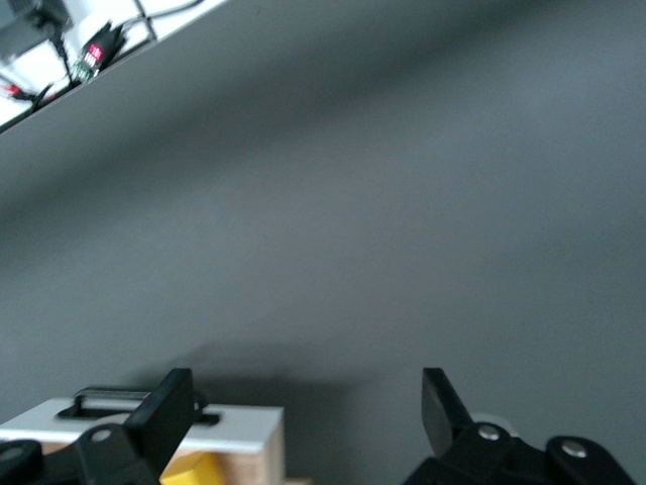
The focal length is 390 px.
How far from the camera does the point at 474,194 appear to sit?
1.654 ft

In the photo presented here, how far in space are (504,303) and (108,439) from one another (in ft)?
1.670

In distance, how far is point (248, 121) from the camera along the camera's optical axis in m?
0.525

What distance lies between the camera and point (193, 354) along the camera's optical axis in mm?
577

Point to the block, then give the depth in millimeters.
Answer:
[191,469], 434 millimeters

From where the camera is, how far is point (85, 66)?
53.8 cm

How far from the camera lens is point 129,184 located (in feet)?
1.821

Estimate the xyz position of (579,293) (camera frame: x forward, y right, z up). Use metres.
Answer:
(0.505, 0.332, -0.064)

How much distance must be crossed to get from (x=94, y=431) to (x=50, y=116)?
1.989 ft

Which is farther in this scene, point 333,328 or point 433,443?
point 333,328

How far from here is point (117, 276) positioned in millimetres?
575

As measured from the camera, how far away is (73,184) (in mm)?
565

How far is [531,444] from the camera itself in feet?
1.760

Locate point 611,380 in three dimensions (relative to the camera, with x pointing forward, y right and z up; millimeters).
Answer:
(514, 379, -181)

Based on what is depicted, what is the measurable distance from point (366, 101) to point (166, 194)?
1.001ft

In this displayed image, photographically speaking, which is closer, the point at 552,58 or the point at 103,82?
the point at 552,58

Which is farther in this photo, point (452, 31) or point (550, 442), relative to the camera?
point (452, 31)

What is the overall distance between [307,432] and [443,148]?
1.459 feet
